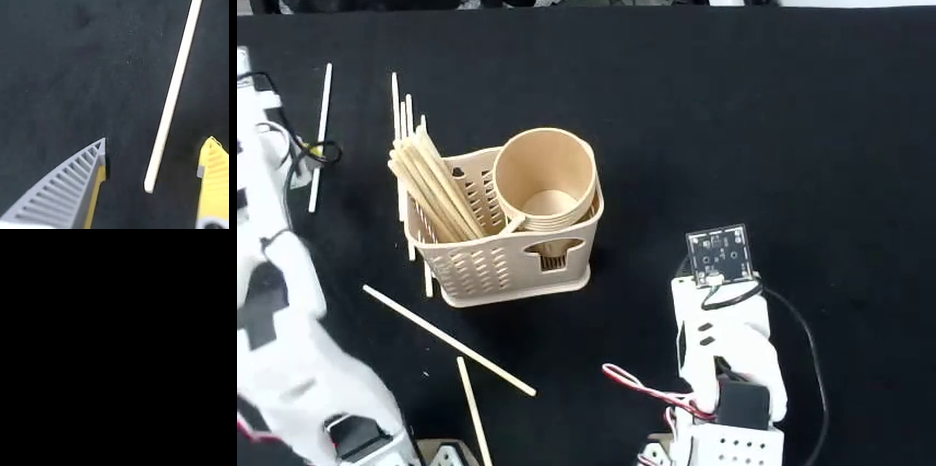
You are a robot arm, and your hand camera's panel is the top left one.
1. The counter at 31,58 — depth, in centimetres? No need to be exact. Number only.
19
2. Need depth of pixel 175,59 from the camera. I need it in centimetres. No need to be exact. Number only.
18
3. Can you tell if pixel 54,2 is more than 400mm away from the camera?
no
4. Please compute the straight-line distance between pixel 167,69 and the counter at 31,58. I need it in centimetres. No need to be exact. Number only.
10
